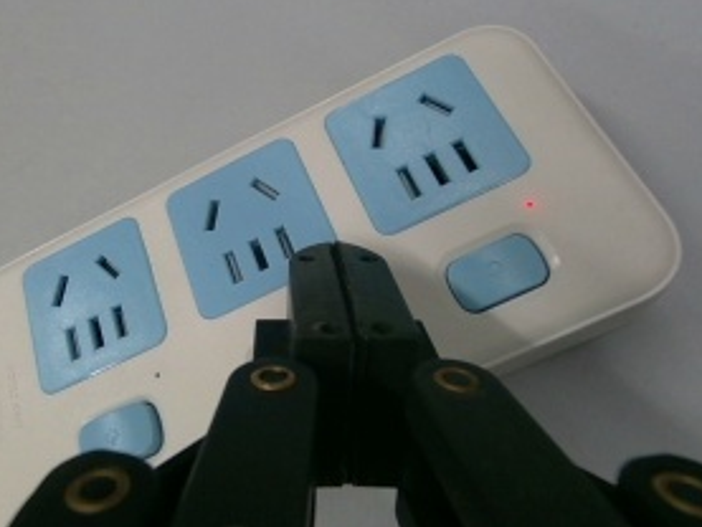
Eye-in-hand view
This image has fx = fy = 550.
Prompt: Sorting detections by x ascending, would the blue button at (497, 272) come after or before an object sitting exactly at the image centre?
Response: After.

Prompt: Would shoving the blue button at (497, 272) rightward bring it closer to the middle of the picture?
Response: No.

